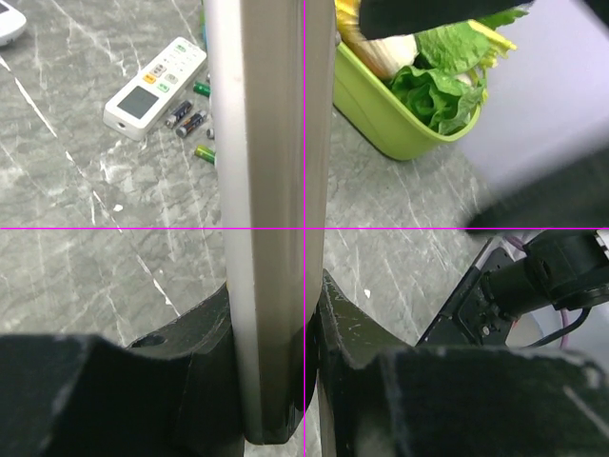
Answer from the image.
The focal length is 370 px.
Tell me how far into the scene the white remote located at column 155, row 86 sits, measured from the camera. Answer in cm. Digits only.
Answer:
34.7
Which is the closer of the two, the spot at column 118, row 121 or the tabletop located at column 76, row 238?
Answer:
tabletop located at column 76, row 238
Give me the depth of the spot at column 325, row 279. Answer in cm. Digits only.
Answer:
12.7
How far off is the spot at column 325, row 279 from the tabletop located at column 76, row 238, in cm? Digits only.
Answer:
21.8
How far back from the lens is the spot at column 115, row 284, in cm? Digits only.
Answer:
26.2
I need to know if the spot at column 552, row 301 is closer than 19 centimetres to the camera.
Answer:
no
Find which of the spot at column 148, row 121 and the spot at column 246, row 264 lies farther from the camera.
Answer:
spot at column 148, row 121
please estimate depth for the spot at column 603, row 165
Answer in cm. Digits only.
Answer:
6.4
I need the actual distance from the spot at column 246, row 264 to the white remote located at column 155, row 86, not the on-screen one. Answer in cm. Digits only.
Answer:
33.1
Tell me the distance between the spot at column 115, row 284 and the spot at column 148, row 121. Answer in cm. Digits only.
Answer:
14.7
